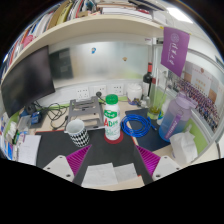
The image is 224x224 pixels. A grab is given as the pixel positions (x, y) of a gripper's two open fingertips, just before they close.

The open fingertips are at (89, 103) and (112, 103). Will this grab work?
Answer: No

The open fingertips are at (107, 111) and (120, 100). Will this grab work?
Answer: Yes

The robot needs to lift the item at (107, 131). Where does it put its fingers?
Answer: [[102, 106], [121, 105]]

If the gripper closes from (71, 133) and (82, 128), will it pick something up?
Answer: No

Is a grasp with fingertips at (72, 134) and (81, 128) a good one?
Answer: No

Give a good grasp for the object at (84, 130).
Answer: [[67, 135], [86, 126]]

